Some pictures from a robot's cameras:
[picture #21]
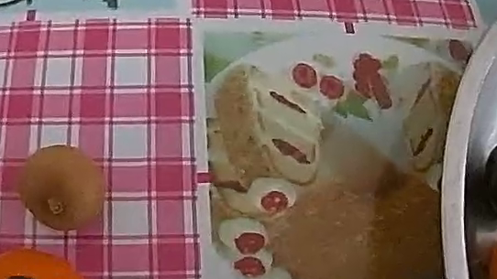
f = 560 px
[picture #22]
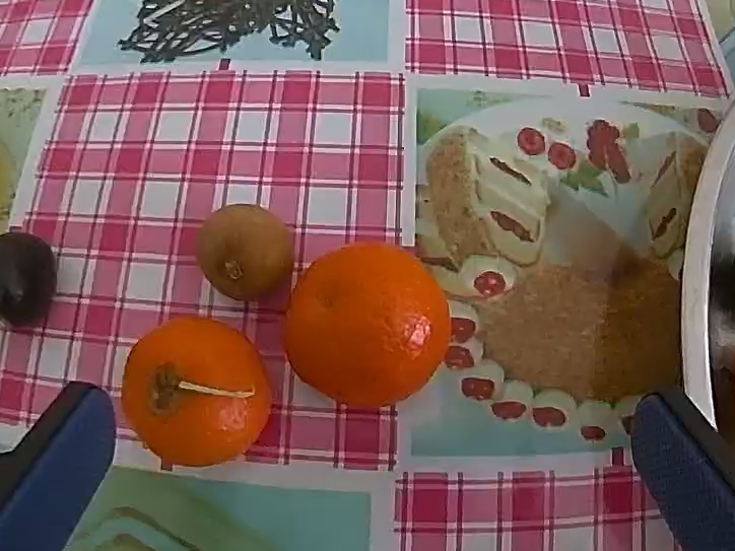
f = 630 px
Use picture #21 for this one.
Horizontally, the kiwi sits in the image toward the left.
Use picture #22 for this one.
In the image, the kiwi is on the left.
